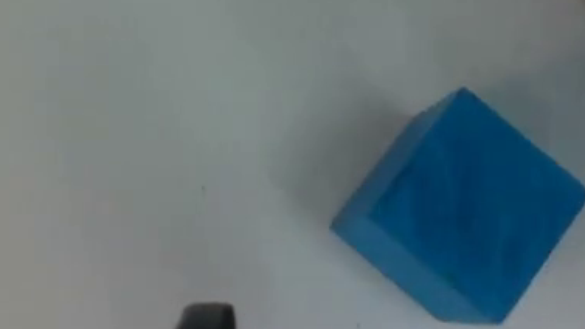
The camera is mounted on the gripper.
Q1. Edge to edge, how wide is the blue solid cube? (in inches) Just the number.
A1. 2.5

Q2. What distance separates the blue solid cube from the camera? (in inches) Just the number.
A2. 10.9

